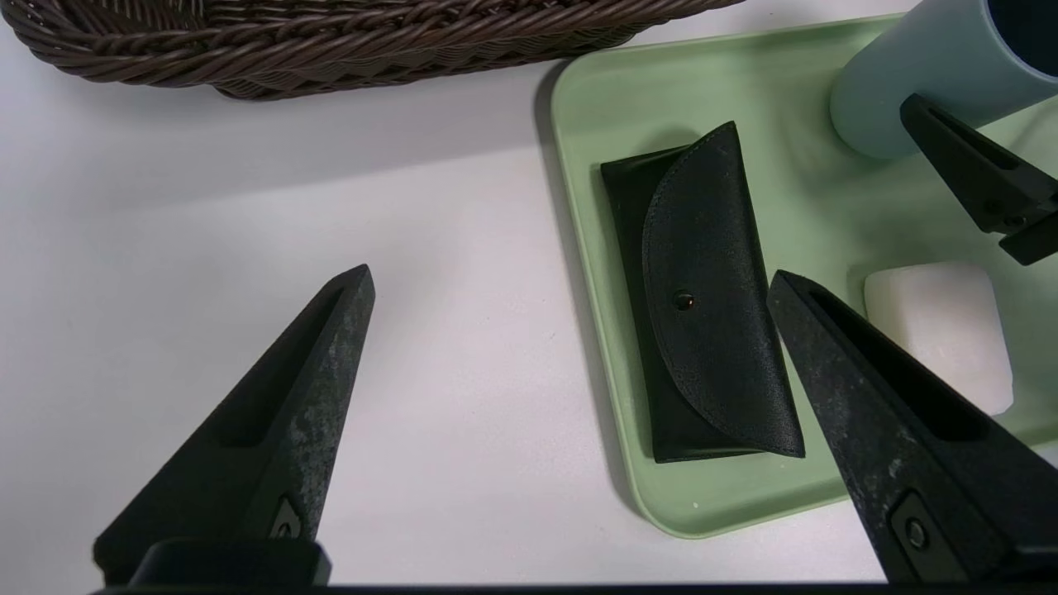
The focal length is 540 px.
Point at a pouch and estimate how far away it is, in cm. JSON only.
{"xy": [711, 307], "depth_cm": 26.2}
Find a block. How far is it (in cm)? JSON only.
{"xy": [942, 330], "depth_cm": 28.2}
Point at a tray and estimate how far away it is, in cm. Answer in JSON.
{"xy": [743, 495], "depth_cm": 28.7}
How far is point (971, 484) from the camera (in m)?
0.068
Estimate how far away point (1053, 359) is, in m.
0.318
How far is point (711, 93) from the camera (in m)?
0.315
